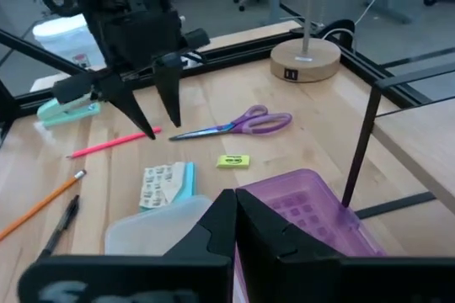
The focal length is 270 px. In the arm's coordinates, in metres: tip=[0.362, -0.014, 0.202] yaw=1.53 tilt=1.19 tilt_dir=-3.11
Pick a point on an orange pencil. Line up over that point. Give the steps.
Orange pencil: at (81, 173)
Where the gripper would land: below the image
Gap right in the image ≈ -0.250 m
Gap up in the image ≈ 0.230 m
Image right, in the arm's axes = (cos(yaw), sin(yaw)) = (cos(1.53), sin(1.53)) = (0.041, 0.999)
Image up, in the arm's axes = (-sin(yaw), cos(yaw)) = (-0.999, 0.041)
Move = gap right * image right + gap up * image up = -0.250 * (0.041, 0.999) + 0.230 * (-0.999, 0.041) = (-0.240, -0.240) m
New position = tip + move = (0.362, -0.014) + (-0.240, -0.240) = (0.122, -0.254) m
Distance to move = sqrt((-0.240)^2 + (-0.240)^2) = 0.339 m
Already lined up (within 0.02 m)? 0.339 >= 0.02, so no
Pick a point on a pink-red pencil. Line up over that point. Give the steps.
Pink-red pencil: at (122, 140)
Where the gripper would land: below the image
Gap right in the image ≈ -0.197 m
Gap up in the image ≈ 0.304 m
Image right, in the arm's axes = (cos(yaw), sin(yaw)) = (cos(1.53), sin(1.53)) = (0.041, 0.999)
Image up, in the arm's axes = (-sin(yaw), cos(yaw)) = (-0.999, 0.041)
Move = gap right * image right + gap up * image up = -0.197 * (0.041, 0.999) + 0.304 * (-0.999, 0.041) = (-0.312, -0.184) m
New position = tip + move = (0.362, -0.014) + (-0.312, -0.184) = (0.050, -0.198) m
Distance to move = sqrt((-0.312)^2 + (-0.184)^2) = 0.362 m
Already lined up (within 0.02 m)? 0.362 >= 0.02, so no
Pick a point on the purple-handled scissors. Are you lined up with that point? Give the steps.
Purple-handled scissors: at (254, 118)
Where the gripper would land: below the image
Gap right in the image ≈ 0.039 m
Gap up in the image ≈ 0.317 m
Image right, in the arm's axes = (cos(yaw), sin(yaw)) = (cos(1.53), sin(1.53)) = (0.041, 0.999)
Image up, in the arm's axes = (-sin(yaw), cos(yaw)) = (-0.999, 0.041)
Move = gap right * image right + gap up * image up = 0.039 * (0.041, 0.999) + 0.317 * (-0.999, 0.041) = (-0.315, 0.052) m
New position = tip + move = (0.362, -0.014) + (-0.315, 0.052) = (0.047, 0.038) m
Distance to move = sqrt((-0.315)^2 + 0.052^2) = 0.319 m
Lined up (within 0.02 m)? 0.319 >= 0.02, so no
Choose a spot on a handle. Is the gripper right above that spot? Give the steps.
Handle: at (277, 120)
Where the gripper would land: below the image
Gap right in the image ≈ 0.077 m
Gap up in the image ≈ 0.314 m
Image right, in the arm's axes = (cos(yaw), sin(yaw)) = (cos(1.53), sin(1.53)) = (0.041, 0.999)
Image up, in the arm's axes = (-sin(yaw), cos(yaw)) = (-0.999, 0.041)
Move = gap right * image right + gap up * image up = 0.077 * (0.041, 0.999) + 0.314 * (-0.999, 0.041) = (-0.311, 0.090) m
New position = tip + move = (0.362, -0.014) + (-0.311, 0.090) = (0.051, 0.076) m
Distance to move = sqrt((-0.311)^2 + 0.090^2) = 0.324 m
Lined up (within 0.02 m)? 0.324 >= 0.02, so no
